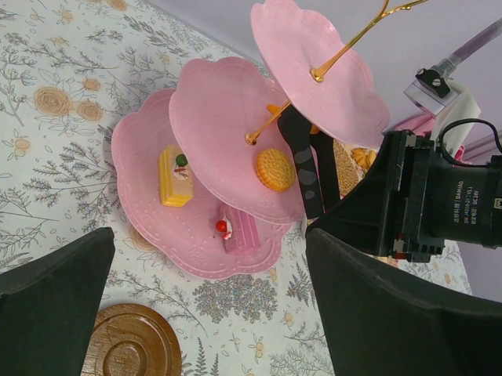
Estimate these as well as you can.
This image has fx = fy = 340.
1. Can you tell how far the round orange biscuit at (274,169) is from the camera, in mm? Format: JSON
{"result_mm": 351}
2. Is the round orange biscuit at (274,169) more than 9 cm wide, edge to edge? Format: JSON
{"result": false}
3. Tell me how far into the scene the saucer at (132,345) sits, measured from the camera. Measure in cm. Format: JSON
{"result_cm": 31.7}
